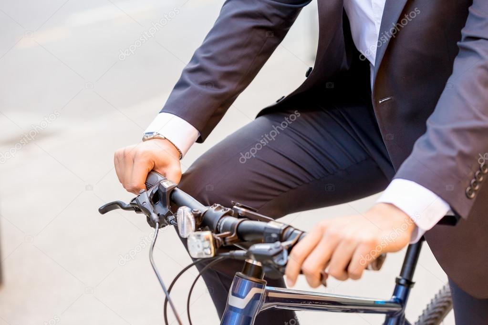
### closer to camera: the wristwatch or the white shirt cuff near (416, 204)? Format: JSON
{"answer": "white shirt cuff"}

### Report the depth value at the spot at (276, 28). Give it in centimeters. A rough figure will do. Format: JSON
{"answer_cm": 163}

### Which is nearer in depth, the spot at (391, 73) or the spot at (317, 143)? Format: JSON
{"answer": "spot at (391, 73)"}

### I want to know how far the brake lever near (118, 206) is from the camera. Give it in centimeters. A rough figure will do. Format: JSON
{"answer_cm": 131}

### Give me the depth of the spot at (214, 65). Give it in centimeters. A rough figure will do. Format: JSON
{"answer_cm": 157}

### So how far is the spot at (214, 65) from the brake lever near (118, 206) (centimeters)? A rough figure will do. Format: JSON
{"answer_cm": 40}

